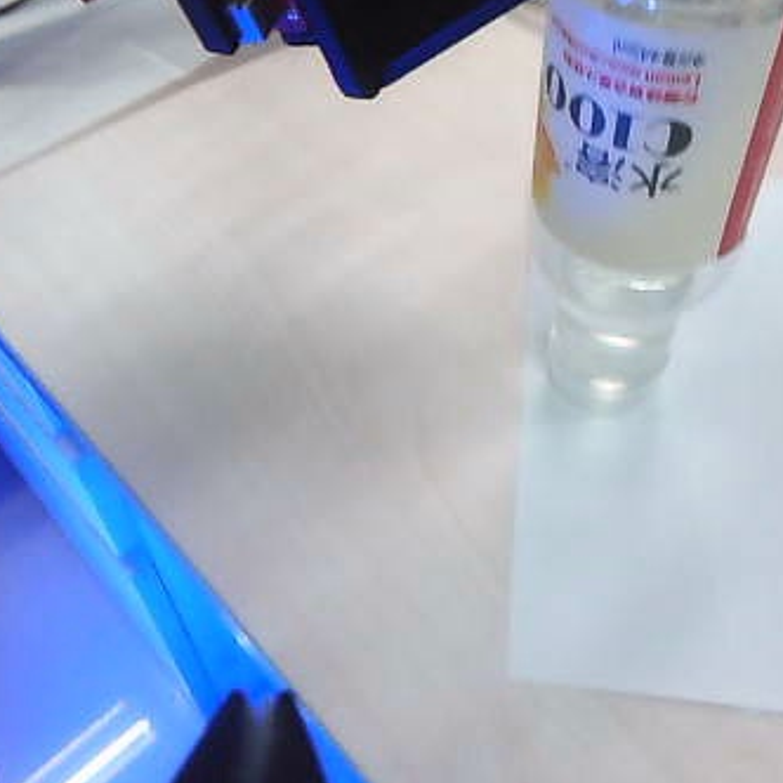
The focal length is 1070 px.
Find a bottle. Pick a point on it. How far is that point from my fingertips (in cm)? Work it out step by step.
Where the fingertips would meet: pixel (257, 706), depth ≈ 9.6 cm
Bottle: pixel (678, 34), depth ≈ 24.0 cm
Forward = object depth − fingertip depth = 24.0 − 9.6 = 14.4 cm
Right of the fingertips ≈ 8.0 cm
Down from the fingertips ≈ -9.4 cm
Straight-line distance = √(forward² + right² + down²) = √(14.4² + 8.0² + (-9.4)²) = 19.0 cm
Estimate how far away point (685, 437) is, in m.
0.373
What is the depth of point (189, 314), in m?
0.417
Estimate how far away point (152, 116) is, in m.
0.486
